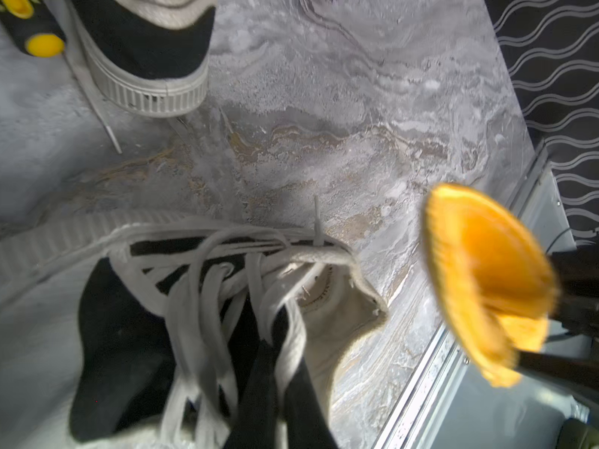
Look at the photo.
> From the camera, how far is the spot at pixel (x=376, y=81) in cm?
About 29 cm.
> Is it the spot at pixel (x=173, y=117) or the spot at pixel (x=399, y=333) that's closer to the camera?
The spot at pixel (x=173, y=117).
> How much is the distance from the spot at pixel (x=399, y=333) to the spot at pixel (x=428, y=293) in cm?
About 7 cm.
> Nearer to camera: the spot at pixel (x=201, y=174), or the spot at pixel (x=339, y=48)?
The spot at pixel (x=201, y=174).
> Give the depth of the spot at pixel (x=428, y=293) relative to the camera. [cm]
About 34 cm.
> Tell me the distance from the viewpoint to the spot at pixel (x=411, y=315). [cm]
About 33 cm.
